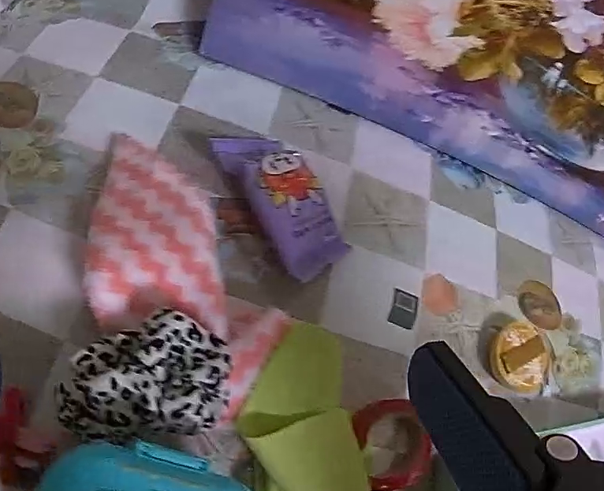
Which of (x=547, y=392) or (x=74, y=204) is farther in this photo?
(x=547, y=392)

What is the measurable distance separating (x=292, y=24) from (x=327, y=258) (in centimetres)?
17.4

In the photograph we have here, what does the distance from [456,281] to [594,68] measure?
206mm

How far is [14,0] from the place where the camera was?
324 millimetres

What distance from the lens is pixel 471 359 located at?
0.313 metres

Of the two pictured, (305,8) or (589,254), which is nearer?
(305,8)

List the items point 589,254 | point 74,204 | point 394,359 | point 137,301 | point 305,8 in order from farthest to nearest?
point 589,254 → point 305,8 → point 394,359 → point 74,204 → point 137,301

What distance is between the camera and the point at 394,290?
316 millimetres

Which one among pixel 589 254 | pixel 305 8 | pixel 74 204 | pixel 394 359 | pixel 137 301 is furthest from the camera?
pixel 589 254

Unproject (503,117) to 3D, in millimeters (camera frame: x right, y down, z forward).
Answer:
(167, -98, 360)

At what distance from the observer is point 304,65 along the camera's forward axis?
351 mm

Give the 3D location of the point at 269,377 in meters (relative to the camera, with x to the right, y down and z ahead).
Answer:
(-0.014, 0.065, 0.232)

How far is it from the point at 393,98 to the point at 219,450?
0.278 meters

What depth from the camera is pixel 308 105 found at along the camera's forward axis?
365 mm

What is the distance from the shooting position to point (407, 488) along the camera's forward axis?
261mm

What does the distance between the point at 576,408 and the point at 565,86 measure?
0.817 feet

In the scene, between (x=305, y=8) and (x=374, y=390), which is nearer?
(x=374, y=390)

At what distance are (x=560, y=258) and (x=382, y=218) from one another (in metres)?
0.185

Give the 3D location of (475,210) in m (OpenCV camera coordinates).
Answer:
(0.142, -0.026, 0.374)

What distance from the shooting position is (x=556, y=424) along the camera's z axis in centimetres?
31.4

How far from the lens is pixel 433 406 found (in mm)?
103

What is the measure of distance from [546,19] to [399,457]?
0.315 meters

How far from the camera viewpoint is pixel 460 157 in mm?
390
